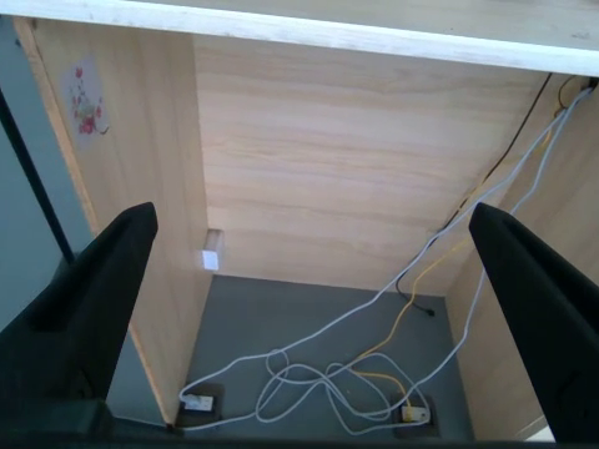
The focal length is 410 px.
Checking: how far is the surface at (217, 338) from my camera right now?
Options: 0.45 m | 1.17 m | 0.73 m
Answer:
1.17 m
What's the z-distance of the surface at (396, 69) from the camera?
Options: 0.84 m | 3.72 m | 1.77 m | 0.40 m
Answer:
0.84 m
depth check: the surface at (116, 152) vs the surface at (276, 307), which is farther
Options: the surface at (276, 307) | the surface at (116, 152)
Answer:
the surface at (276, 307)
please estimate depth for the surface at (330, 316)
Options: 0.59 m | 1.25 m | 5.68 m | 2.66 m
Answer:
1.25 m
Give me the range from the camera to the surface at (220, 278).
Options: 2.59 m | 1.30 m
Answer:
1.30 m
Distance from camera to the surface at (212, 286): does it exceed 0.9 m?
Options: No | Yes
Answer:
Yes
